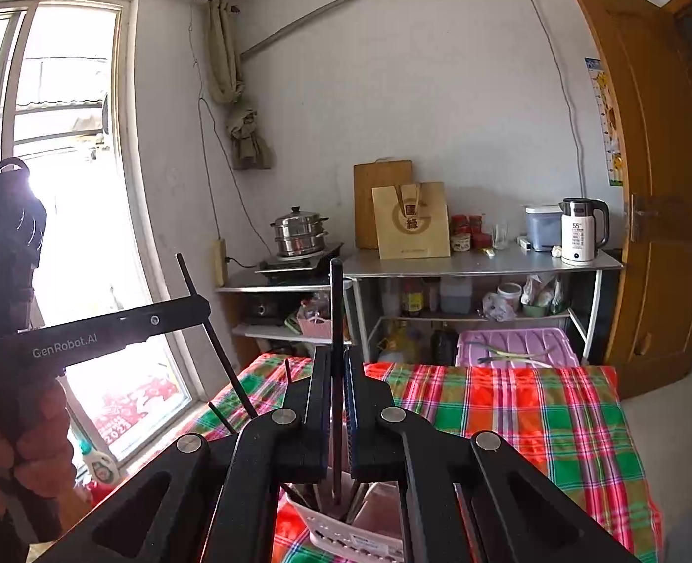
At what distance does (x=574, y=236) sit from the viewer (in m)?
0.872

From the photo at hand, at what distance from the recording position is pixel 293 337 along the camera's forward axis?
4.681 ft

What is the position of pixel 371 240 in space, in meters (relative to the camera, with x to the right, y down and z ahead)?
(0.134, -0.211, 1.575)

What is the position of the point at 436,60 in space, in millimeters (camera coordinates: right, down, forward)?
(472, -1115, 1194)

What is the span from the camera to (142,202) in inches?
43.49

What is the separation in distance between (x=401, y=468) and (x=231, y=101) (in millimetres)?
1842

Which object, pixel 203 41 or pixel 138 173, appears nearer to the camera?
pixel 138 173

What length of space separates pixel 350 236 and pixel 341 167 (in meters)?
0.383

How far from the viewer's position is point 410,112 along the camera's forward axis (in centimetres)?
134.5

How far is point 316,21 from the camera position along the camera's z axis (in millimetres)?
1283

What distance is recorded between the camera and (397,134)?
1410 mm

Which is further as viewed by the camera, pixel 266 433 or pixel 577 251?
pixel 577 251

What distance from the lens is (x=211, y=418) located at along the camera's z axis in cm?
50.0

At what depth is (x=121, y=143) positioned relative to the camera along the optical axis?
0.997m

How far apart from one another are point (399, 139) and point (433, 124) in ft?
0.633

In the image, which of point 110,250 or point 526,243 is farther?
point 110,250

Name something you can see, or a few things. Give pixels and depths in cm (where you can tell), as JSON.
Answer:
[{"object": "basket", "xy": [351, 535], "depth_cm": 21.0}, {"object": "window", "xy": [64, 145]}]

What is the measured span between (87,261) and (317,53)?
8.117 feet
